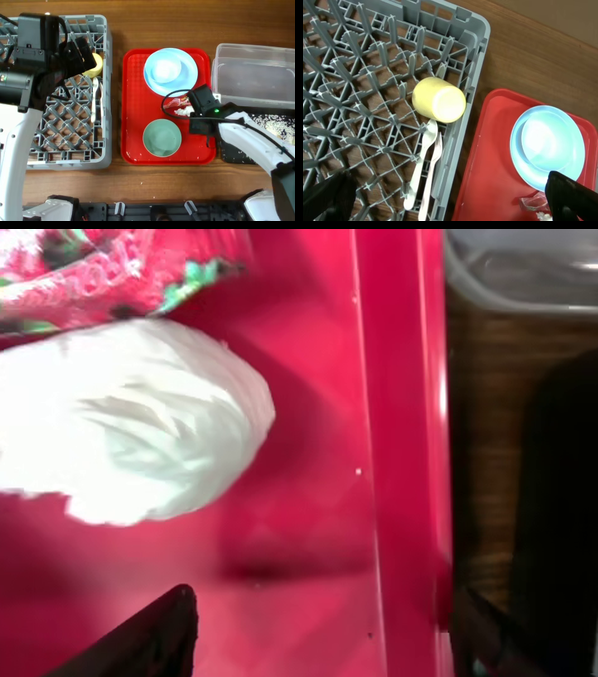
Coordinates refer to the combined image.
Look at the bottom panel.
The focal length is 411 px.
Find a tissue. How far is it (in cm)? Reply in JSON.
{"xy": [113, 436], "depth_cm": 7.2}
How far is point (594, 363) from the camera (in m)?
0.095
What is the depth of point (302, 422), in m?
0.105
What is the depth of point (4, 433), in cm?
7.5
